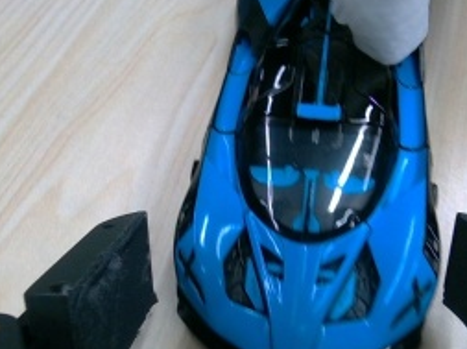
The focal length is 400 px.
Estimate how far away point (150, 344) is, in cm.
11.4
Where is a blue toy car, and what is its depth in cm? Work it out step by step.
Position in the image: (309, 242)
Edge pixels: (199, 162), (436, 226)
Apparent span = √((436 − 199)² + (226 − 162)²) = 245 px
Actual span ≈ 5.6 cm
Distance = focal length × actual span ÷ apparent span = 400 × 5.6 ÷ 245 = 9.1 cm
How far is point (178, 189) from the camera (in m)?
0.136
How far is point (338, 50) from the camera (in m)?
0.101
